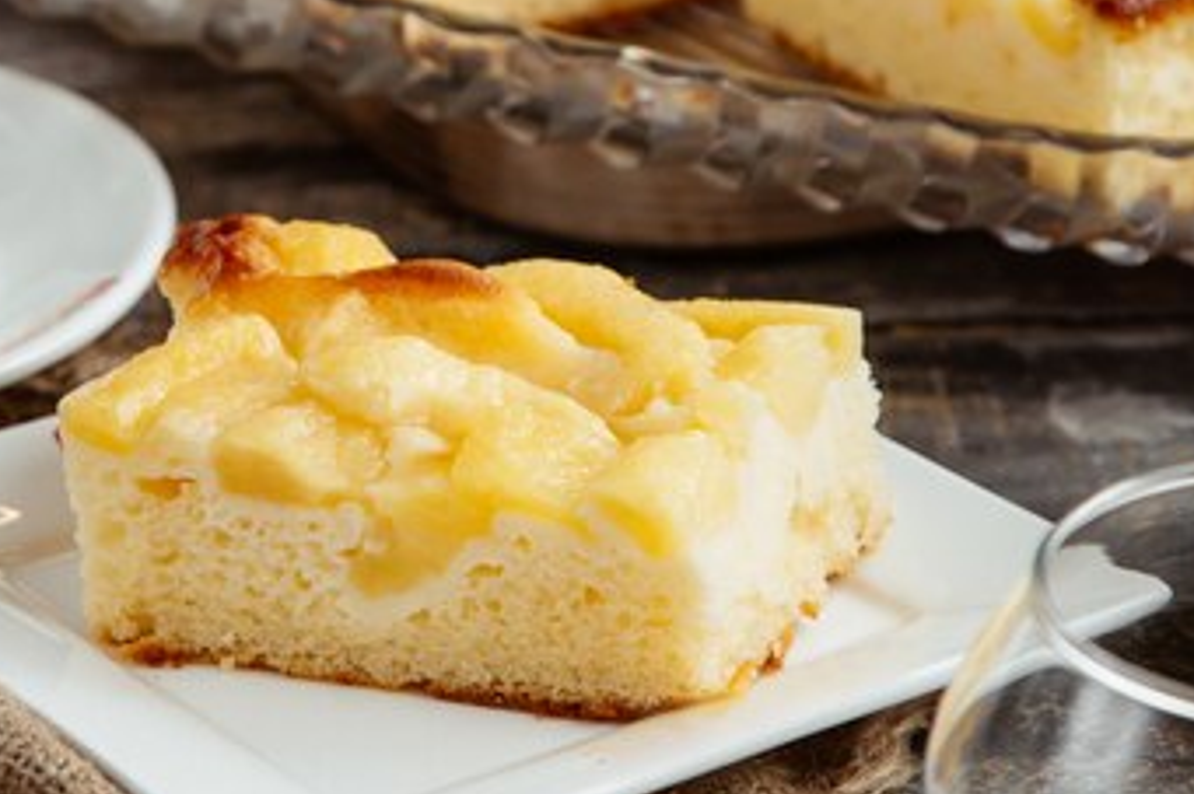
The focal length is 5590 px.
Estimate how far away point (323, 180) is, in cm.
85.8
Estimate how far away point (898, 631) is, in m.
0.692
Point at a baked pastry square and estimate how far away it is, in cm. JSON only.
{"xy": [467, 477], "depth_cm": 67.8}
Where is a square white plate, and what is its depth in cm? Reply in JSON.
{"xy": [369, 746], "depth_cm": 67.8}
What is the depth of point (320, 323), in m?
0.707
